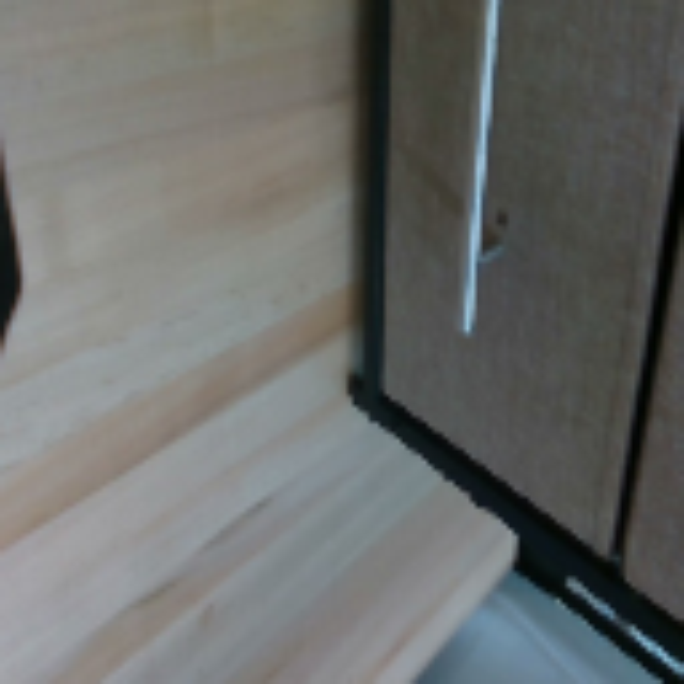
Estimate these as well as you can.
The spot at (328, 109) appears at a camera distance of 453 mm.
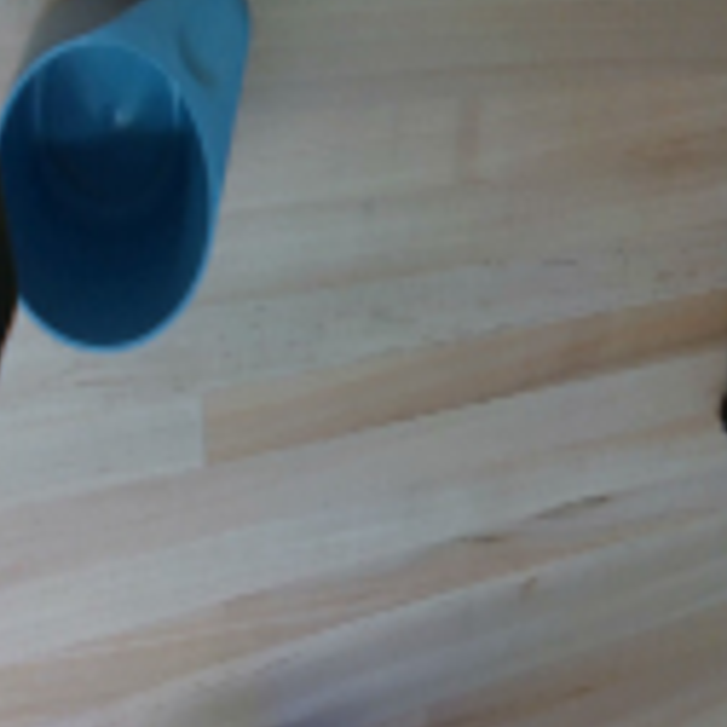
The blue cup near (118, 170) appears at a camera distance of 336 mm.
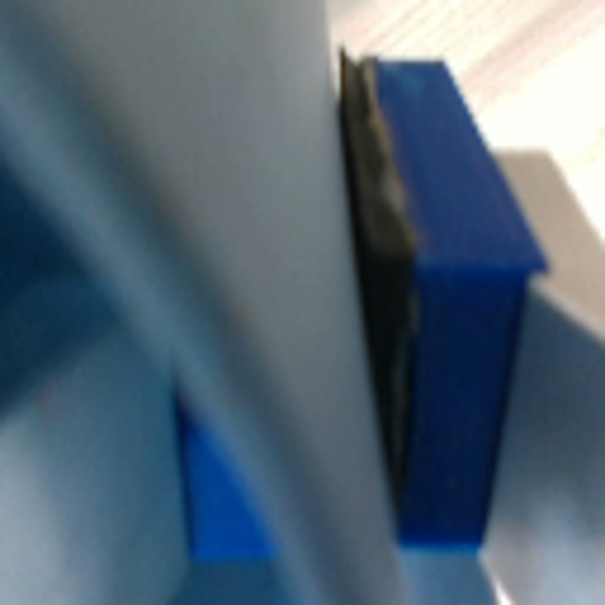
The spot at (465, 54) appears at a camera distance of 144 mm.
